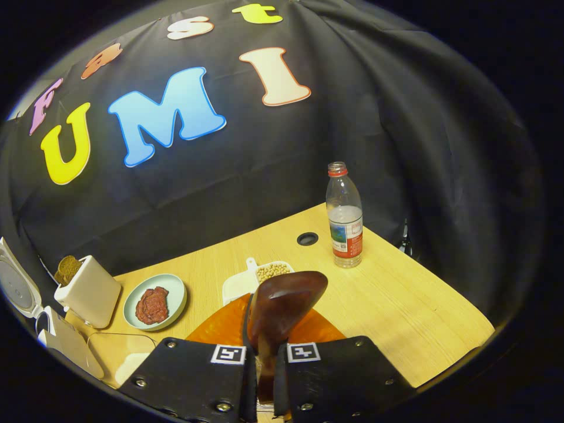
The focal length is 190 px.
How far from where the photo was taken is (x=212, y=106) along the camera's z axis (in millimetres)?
436

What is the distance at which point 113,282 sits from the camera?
1.132ft

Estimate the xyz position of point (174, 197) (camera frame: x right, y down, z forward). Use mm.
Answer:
(-315, -48, 486)

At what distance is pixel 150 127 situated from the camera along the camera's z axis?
15.63 inches

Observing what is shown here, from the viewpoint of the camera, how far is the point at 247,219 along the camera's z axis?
0.575 meters

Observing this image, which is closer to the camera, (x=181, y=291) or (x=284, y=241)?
(x=181, y=291)

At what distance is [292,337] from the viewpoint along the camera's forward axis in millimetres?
76

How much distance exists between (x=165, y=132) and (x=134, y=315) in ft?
1.875

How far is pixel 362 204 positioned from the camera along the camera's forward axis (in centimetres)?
62.2

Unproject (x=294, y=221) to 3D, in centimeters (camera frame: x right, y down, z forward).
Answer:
(3.5, 3.1, 53.3)

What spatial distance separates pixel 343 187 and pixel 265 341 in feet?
0.821

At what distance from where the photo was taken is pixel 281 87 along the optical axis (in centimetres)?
46.4

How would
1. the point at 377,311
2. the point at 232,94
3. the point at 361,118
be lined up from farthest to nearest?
the point at 361,118
the point at 232,94
the point at 377,311

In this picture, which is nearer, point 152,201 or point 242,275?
point 242,275

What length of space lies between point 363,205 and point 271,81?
1.839 feet

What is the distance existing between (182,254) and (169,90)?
1.993 feet

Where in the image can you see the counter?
(415, 305)

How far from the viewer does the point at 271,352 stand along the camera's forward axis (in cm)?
6.8
